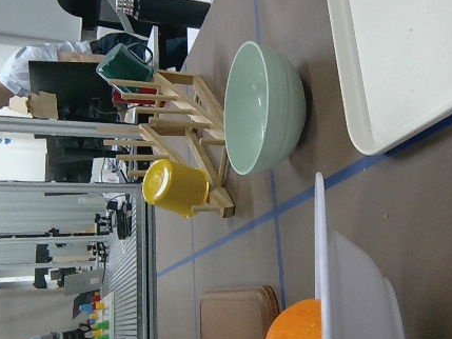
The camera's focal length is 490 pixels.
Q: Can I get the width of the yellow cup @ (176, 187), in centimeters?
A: About 6.3 cm.
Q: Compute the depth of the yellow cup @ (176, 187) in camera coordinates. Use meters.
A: About 0.673 m.
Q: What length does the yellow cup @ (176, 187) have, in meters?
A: About 0.093 m.
